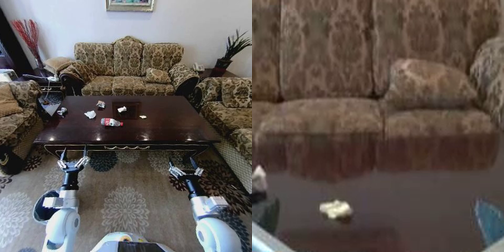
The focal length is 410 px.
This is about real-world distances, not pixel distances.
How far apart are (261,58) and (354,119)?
781mm

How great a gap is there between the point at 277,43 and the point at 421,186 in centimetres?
151.4

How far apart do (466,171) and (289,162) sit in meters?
0.52

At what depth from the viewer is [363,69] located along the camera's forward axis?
232.4 cm

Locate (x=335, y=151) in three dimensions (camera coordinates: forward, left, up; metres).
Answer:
(1.309, 0.139, -0.058)

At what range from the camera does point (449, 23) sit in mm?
2319

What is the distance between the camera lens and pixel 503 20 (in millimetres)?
2653

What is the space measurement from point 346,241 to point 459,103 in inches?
47.53

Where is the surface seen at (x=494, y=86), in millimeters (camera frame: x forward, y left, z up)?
(1936, -541, 144)

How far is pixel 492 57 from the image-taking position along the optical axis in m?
2.12

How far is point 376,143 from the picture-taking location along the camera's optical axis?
136.0cm

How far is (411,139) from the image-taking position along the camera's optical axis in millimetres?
1396

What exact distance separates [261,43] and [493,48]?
4.245ft

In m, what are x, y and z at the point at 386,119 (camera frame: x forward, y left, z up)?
(1.896, -0.036, 0.025)

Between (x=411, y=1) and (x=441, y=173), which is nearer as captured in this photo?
(x=441, y=173)

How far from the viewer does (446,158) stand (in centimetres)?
125.2

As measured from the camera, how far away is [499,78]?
74.88 inches

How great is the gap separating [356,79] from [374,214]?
143.8 centimetres

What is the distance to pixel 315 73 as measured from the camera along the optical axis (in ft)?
7.55
